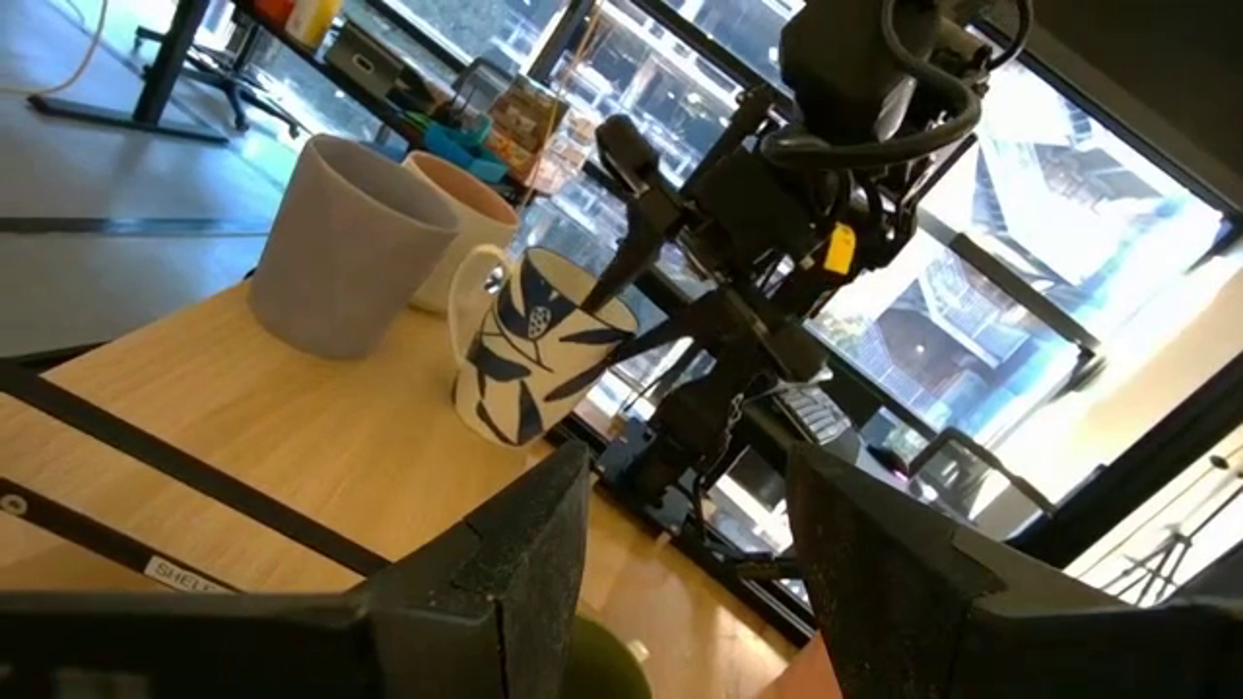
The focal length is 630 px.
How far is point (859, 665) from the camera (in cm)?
7.9
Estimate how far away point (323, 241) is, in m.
0.314
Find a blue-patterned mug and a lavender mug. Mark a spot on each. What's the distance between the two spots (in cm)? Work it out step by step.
Blue-patterned mug: at (529, 366), depth ≈ 36.2 cm
Lavender mug: at (364, 245), depth ≈ 31.5 cm
Difference across the image ≈ 9.8 cm
Depth difference = 36.2 - 31.5 = 4.7 cm
Total distance = √(difference across the image² + depth difference²) = √(9.8² + 4.7²) = 10.9 cm
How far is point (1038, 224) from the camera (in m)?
2.977
